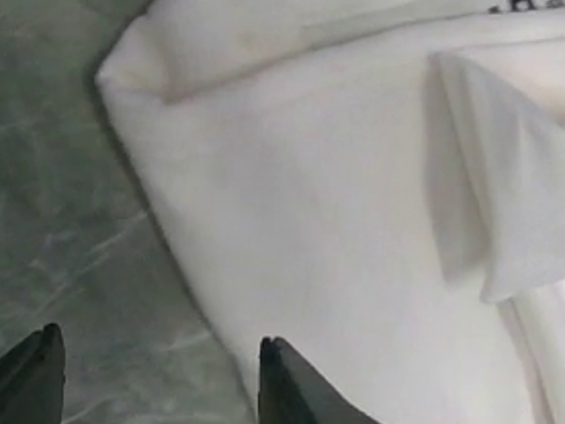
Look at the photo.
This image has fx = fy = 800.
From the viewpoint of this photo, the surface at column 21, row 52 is 0.159 m away.
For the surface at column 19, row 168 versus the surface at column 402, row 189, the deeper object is the surface at column 402, row 189.
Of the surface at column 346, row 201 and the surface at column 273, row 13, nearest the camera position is the surface at column 273, row 13.
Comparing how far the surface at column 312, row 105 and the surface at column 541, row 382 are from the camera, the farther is the surface at column 541, row 382.
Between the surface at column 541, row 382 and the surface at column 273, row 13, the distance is 0.168 m.
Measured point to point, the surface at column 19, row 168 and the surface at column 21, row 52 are 0.025 m apart.
